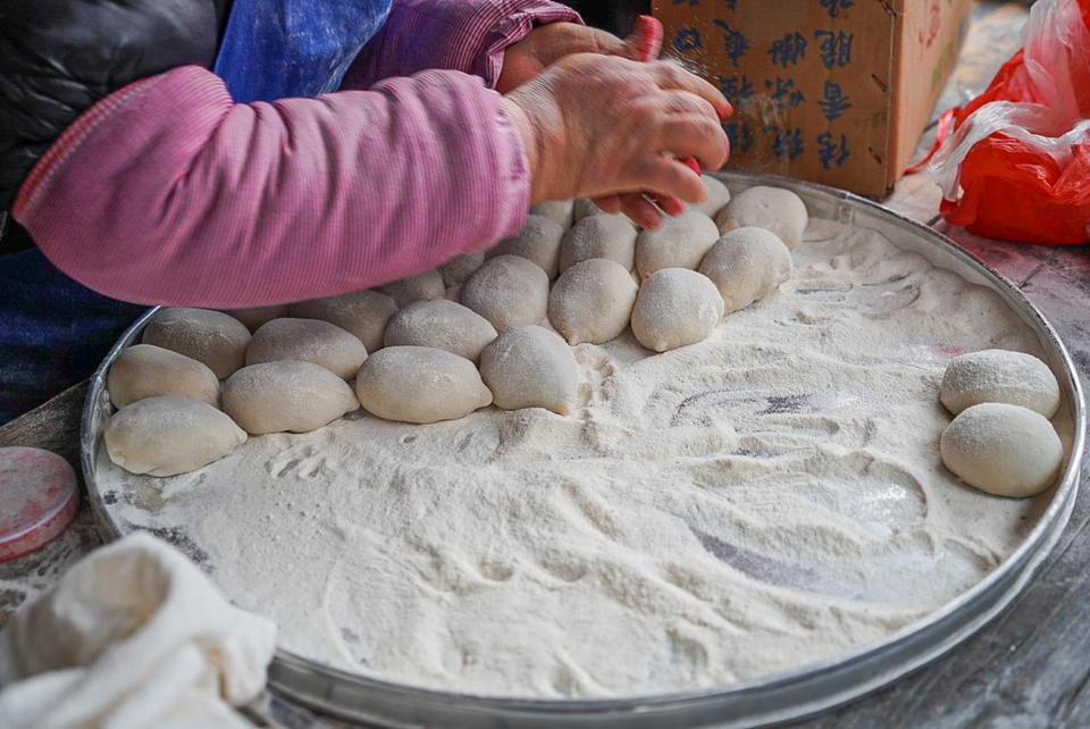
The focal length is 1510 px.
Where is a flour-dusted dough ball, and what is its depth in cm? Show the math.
Pixel: (169, 436)
Edge pixels: (102, 438), (244, 433)
Size in pixels = √((244 - 102)² + (438 - 433)²) = 142 px
Actual size ≈ 9.2 cm
Distance = focal length × actual size / size in pixels = 1510 × 9.2 / 142 = 97.8 cm
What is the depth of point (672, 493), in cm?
94.1
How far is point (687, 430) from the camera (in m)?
0.997
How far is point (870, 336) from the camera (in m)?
1.090
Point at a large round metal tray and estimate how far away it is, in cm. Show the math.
Pixel: (729, 697)
Edge pixels: (273, 677), (1076, 472)
Size in pixels = √((1076 - 273)² + (677 - 472)²) = 829 px
Actual size ≈ 44.4 cm
Distance = focal length × actual size / size in pixels = 1510 × 44.4 / 829 = 80.9 cm
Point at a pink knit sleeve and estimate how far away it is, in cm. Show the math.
Pixel: (276, 189)
Edge pixels: (13, 211), (526, 166)
Size in pixels = √((526 - 13)² + (211 - 166)²) = 515 px
Actual size ≈ 30.0 cm
Distance = focal length × actual size / size in pixels = 1510 × 30.0 / 515 = 88.0 cm
